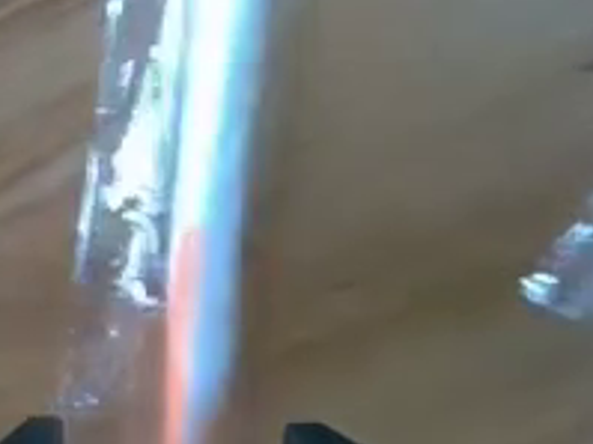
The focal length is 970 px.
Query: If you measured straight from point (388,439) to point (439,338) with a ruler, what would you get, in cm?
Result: The distance is about 1.4cm.
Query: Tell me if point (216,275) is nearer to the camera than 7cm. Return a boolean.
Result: False
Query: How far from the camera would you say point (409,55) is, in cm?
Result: Approximately 11.7cm.
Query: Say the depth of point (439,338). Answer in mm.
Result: Estimated at 122mm.
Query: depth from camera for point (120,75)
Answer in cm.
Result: 11.2cm.
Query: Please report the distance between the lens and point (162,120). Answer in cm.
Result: Roughly 11.4cm from the viewpoint.
